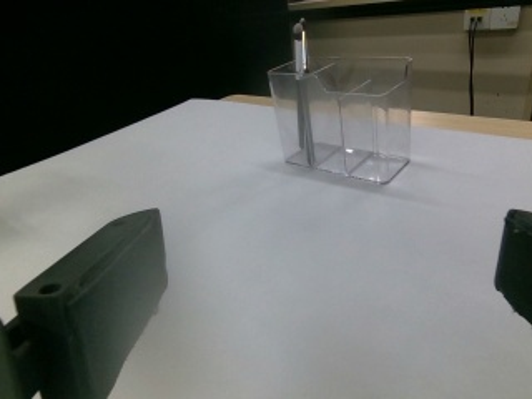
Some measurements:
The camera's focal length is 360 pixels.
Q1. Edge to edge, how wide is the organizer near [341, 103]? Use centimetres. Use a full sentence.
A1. The organizer near [341, 103] is approximately 13.1 centimetres in width.

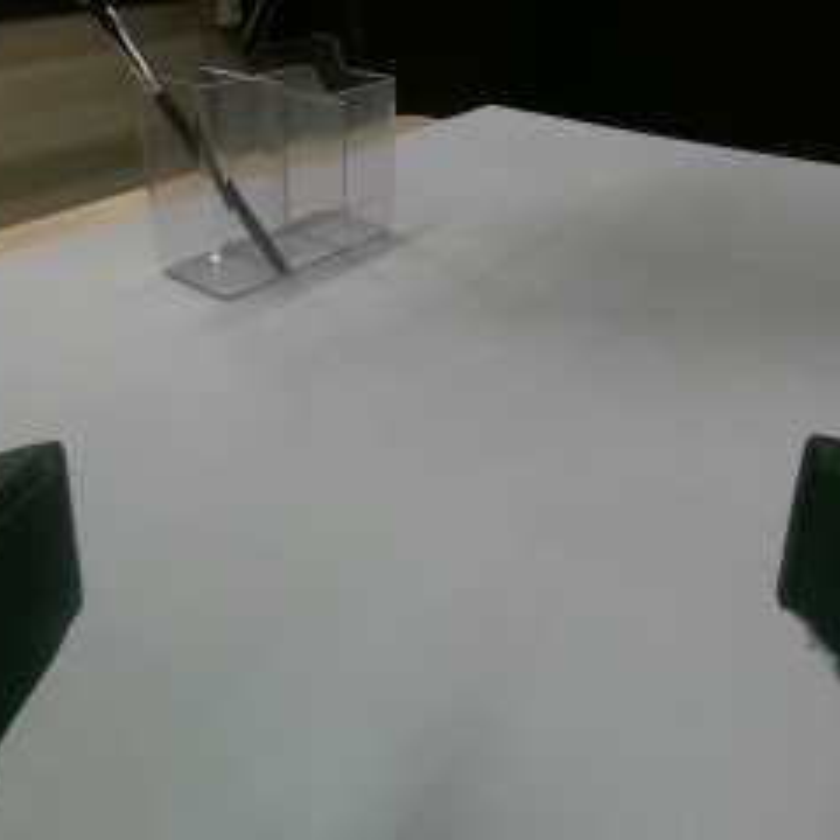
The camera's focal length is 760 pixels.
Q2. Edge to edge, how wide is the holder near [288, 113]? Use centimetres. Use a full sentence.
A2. The holder near [288, 113] is approximately 12.8 centimetres in width.

